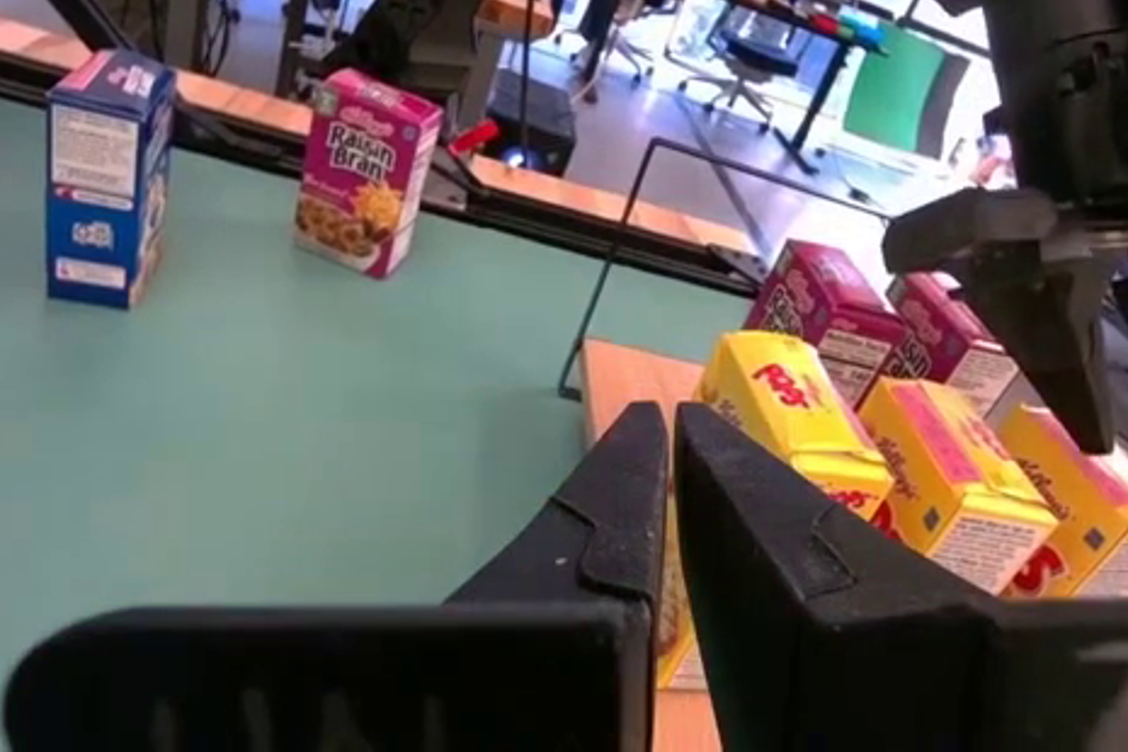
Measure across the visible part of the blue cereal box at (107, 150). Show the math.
Actual size ≈ 13.6 cm
Edge pixels: (97, 303), (114, 51)
Apparent size = √((114 - 97)² + (303 - 51)²) = 253 px
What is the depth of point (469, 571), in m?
0.372
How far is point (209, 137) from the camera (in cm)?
60.9
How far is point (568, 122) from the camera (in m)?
2.247
